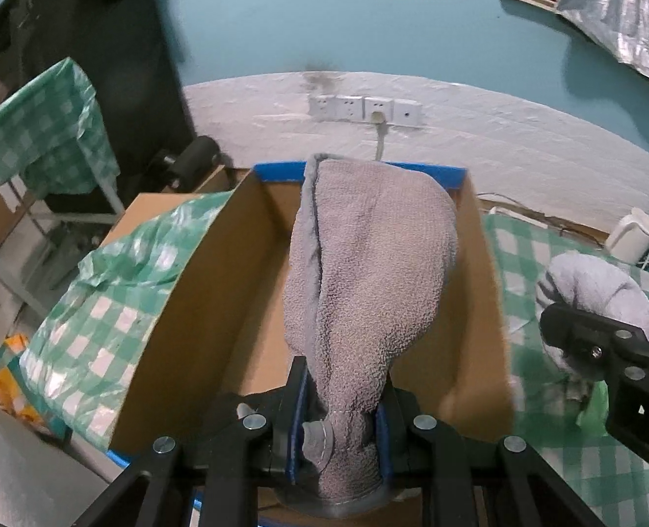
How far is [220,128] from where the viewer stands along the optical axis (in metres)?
1.018

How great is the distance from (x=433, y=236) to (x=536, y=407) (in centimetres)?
21.9

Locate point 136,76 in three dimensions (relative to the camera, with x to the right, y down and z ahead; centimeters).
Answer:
(-60.2, -61.1, 68.4)

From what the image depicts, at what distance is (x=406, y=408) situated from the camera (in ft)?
0.283

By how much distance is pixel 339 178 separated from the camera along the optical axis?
19.0 cm

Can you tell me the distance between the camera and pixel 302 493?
74 millimetres

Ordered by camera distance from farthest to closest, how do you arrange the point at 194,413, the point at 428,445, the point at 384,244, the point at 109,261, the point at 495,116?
the point at 495,116
the point at 109,261
the point at 194,413
the point at 384,244
the point at 428,445

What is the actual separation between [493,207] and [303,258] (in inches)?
38.40

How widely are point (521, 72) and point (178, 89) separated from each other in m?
1.114

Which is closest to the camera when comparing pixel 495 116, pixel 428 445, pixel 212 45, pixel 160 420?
pixel 428 445

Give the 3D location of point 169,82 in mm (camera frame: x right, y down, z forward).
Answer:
(-557, -659, 835)

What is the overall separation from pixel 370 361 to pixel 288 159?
1.058m

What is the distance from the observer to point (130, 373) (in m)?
0.289

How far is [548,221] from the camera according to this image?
85.1 cm

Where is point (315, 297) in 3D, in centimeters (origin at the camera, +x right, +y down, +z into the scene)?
(-0.4, 1.5, 12.9)

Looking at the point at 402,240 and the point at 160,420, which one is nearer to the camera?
the point at 402,240

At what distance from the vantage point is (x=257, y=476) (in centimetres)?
6.2

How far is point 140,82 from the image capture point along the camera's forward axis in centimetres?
71.4

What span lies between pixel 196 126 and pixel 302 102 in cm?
46.4

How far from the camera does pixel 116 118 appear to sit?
68.0 centimetres

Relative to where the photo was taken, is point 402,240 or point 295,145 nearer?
point 402,240

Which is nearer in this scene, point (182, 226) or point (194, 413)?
point (194, 413)

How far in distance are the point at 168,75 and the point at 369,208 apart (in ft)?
3.567
